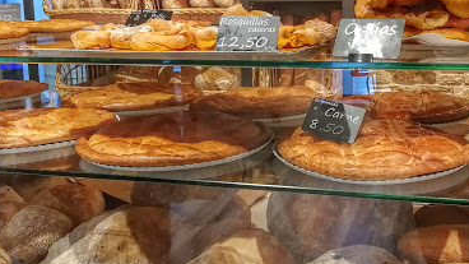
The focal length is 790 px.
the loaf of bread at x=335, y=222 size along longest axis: 0.25 meters
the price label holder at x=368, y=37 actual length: 0.10 meters
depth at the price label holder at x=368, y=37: 1.18 meters
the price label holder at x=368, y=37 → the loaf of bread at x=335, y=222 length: 0.35 meters
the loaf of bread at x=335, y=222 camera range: 1.35 meters
